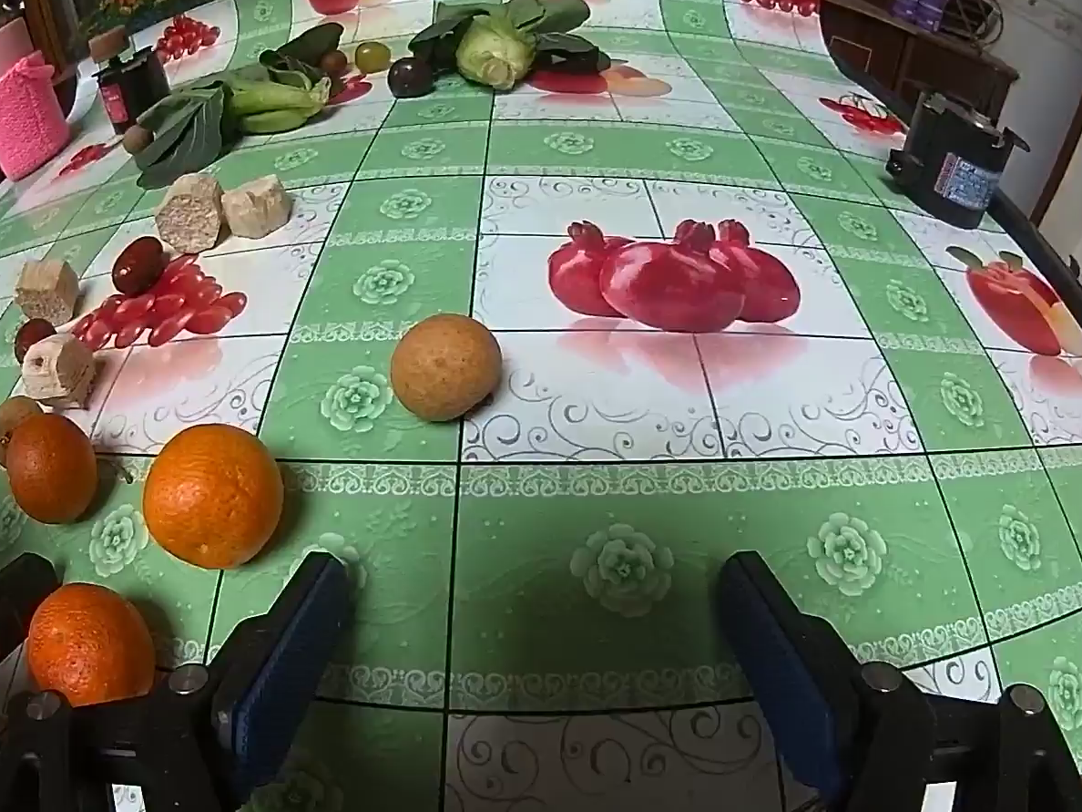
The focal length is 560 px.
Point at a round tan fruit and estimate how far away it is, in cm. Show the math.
Pixel: (446, 367)
Endpoints: (397, 397), (493, 334)
Size in pixels = √((493 - 397)² + (397 - 334)²) = 115 px
Actual size ≈ 2.8 cm
Depth = focal length · actual size / size in pixels = 560 · 2.8 / 115 = 13.6 cm
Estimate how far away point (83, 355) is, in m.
0.149
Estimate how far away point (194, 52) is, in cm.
39.8
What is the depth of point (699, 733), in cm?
9.7
